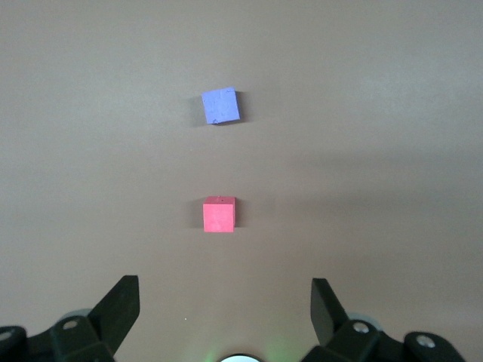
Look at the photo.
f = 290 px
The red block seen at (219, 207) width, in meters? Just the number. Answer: 0.063
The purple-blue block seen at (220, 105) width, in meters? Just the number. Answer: 0.059
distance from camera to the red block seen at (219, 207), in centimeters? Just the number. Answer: 58.4
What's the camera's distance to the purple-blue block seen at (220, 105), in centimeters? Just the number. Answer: 54.2
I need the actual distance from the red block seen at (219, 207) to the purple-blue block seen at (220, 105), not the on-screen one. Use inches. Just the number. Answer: 7.8
